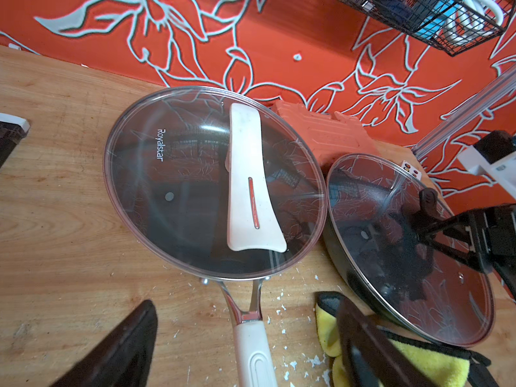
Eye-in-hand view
Query: Compute the lateral displacement of the pale handle at (x=253, y=355) from the center of the fingertips.
Result: Right: 0.007 m.
Query: how far do I still have to push forward to be even with the pale handle at (x=253, y=355)
Result: 0.041 m.
